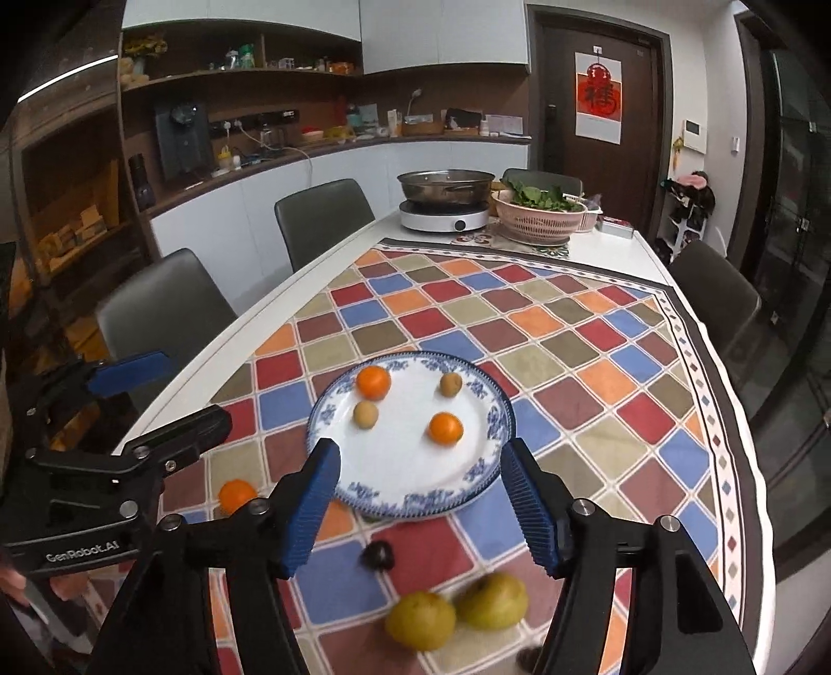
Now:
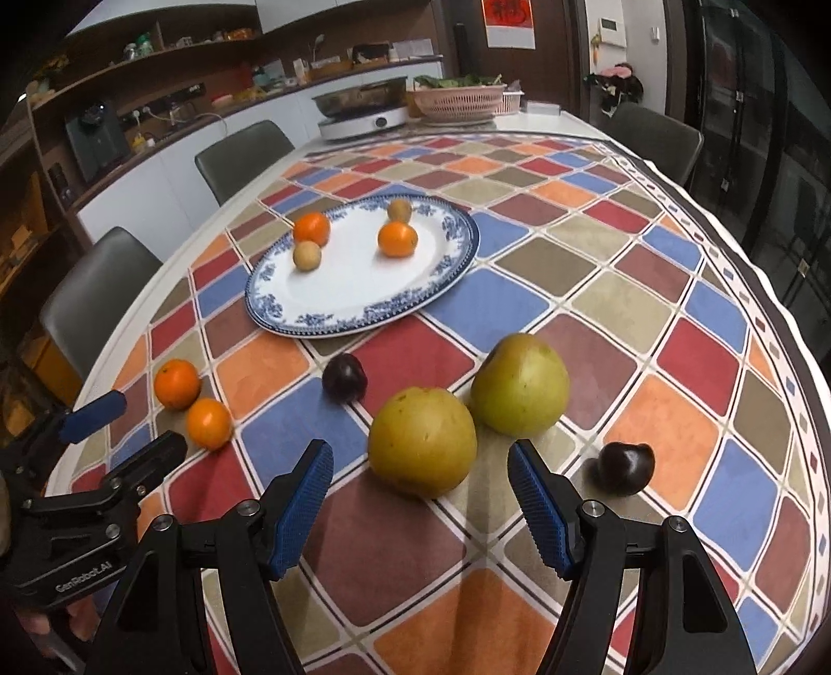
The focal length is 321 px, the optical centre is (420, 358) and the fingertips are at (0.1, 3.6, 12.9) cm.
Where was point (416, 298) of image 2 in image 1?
[446, 504]
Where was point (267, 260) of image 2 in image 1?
[329, 398]
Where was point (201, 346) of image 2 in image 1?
[260, 462]
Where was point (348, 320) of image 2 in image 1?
[390, 506]
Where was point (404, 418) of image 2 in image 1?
[412, 615]
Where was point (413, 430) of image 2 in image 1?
[417, 625]
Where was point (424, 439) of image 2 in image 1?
[422, 631]
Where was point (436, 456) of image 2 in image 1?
[426, 639]
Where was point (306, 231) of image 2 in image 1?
[368, 386]
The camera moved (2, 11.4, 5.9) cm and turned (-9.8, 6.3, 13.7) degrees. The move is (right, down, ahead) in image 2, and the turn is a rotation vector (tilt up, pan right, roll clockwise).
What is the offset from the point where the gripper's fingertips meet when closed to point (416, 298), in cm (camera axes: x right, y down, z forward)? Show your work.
Match in image 1: (446, 504)
Lens distortion: too large to triangulate
Depth ≈ 21.5 cm
Right of the camera = (x − centre x) × depth ÷ focal length = (416 − 420) × 21.5 ÷ 321 = -0.3 cm
Down from the camera = (y − centre y) × depth ÷ focal length = (298 − 358) × 21.5 ÷ 321 = -4.0 cm
Offset = (right, down, depth) − fingertips = (-0.3, -4.0, 21.5) − (0.1, 3.6, 12.9) = (-0.4, -7.6, 8.6) cm
Between the fingers? no
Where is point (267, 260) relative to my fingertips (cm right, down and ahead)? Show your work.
Match in image 1: (329, 398)
Lens distortion: too large to triangulate
Depth ≈ 29.0 cm
Right of the camera ≈ -15.6 cm
Down from the camera ≈ -9.9 cm
Offset = (right, down, depth) − fingertips = (-15.6, -9.9, 29.0) − (0.1, 3.6, 12.9) = (-15.7, -13.5, 16.1) cm
Between the fingers? no
